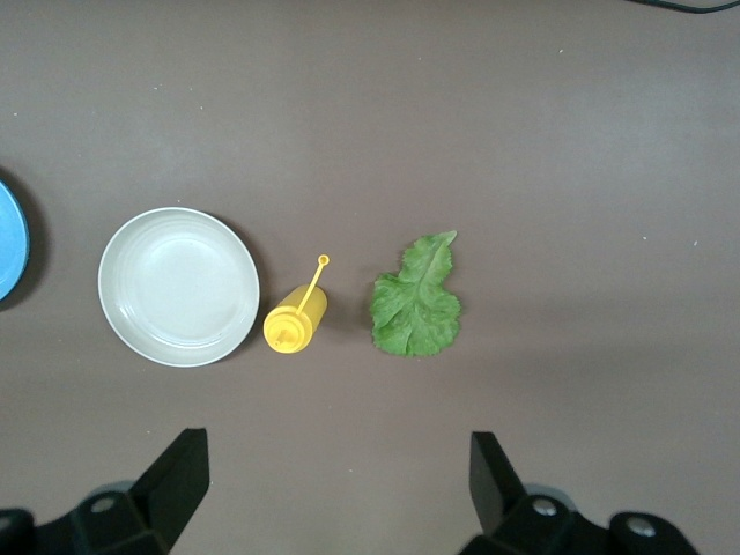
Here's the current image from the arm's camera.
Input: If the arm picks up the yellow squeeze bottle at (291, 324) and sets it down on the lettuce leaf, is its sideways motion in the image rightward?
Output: Yes.
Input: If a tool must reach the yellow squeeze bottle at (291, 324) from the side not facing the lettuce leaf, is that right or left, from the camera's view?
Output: Left.
